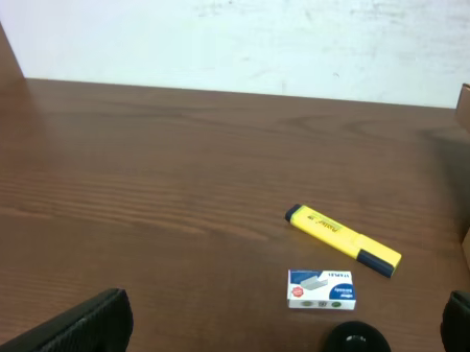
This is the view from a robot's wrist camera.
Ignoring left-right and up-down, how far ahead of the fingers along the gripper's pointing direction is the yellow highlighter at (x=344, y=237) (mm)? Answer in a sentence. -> To be level with the yellow highlighter at (x=344, y=237), the gripper must still advance 193 mm.
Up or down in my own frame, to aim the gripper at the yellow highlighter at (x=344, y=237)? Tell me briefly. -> Move the gripper down.
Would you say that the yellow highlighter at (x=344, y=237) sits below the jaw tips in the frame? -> No.
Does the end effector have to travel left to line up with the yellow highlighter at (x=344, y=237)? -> no
